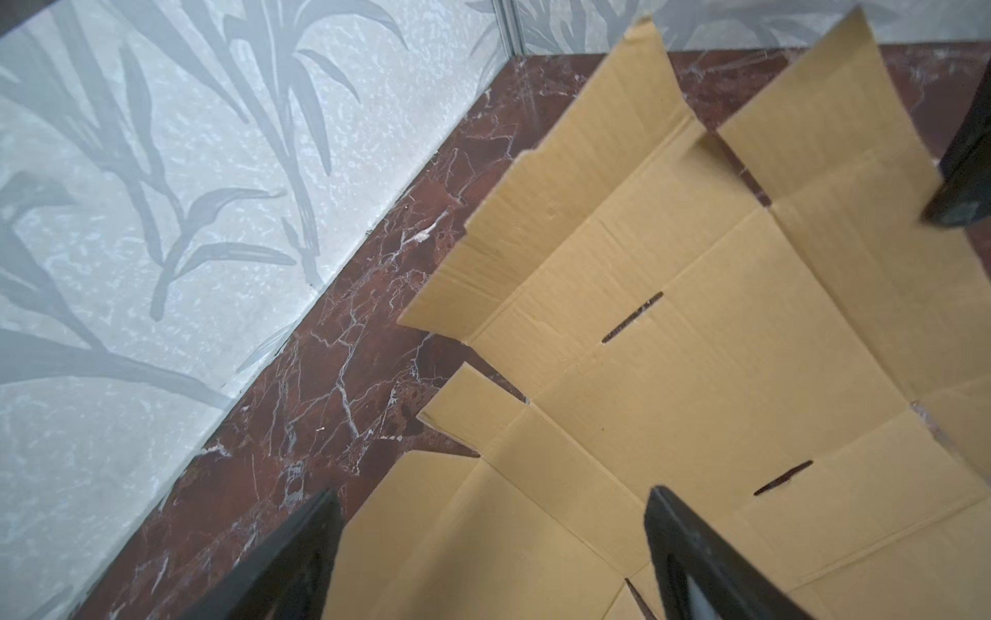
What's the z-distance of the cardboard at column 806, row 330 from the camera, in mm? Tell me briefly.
179 mm.
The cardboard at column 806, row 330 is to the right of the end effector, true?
Yes.
